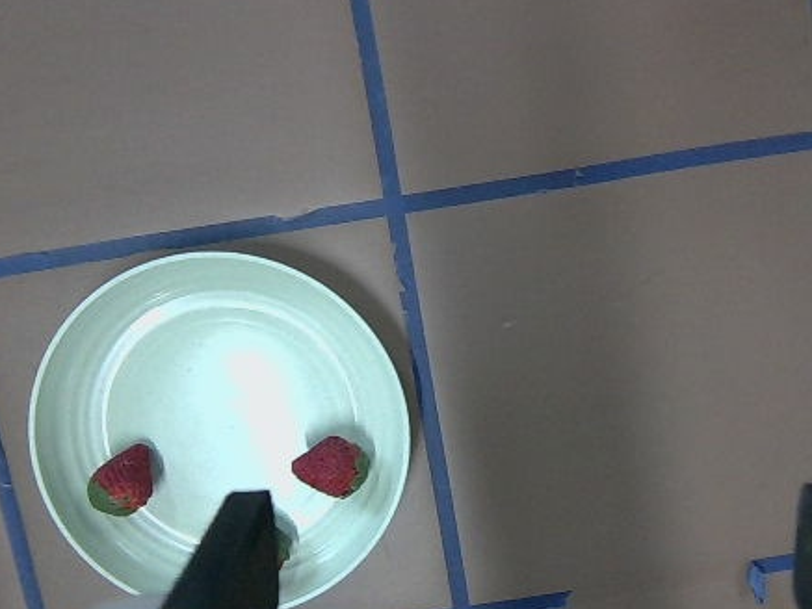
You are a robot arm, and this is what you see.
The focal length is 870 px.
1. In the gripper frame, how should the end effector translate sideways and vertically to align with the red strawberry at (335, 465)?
The gripper should go 8.9 cm to the left and 10.6 cm down.
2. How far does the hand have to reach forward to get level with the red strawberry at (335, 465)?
The red strawberry at (335, 465) is 27.5 cm ahead.
